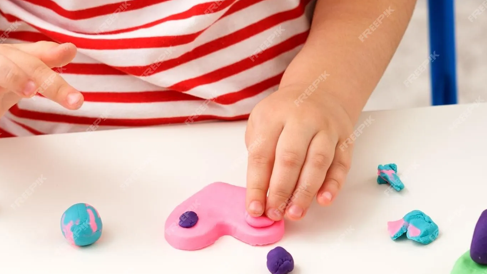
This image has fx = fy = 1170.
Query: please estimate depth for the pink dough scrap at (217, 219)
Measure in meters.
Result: About 0.664m.
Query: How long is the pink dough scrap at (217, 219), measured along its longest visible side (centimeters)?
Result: About 6.6cm.
